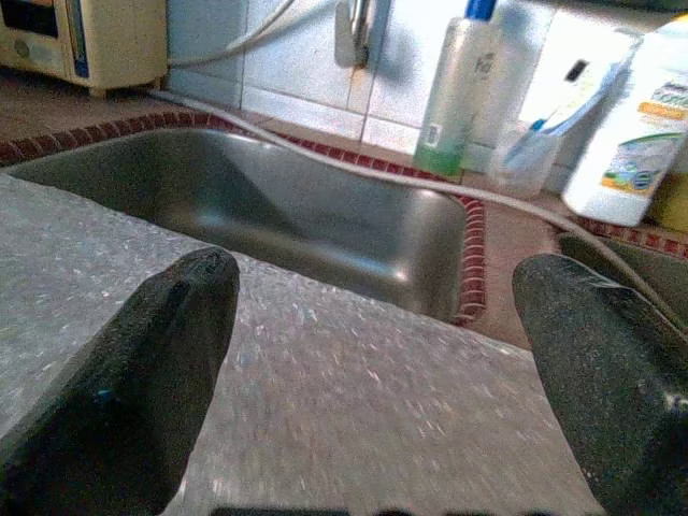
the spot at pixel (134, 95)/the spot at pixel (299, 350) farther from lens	The spot at pixel (134, 95)
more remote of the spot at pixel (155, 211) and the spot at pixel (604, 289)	The spot at pixel (155, 211)
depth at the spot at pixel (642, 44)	42.8 centimeters
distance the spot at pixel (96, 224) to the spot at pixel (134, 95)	46.5 centimeters
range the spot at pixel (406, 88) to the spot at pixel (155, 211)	36.9 centimeters
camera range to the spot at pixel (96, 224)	21.7 centimeters
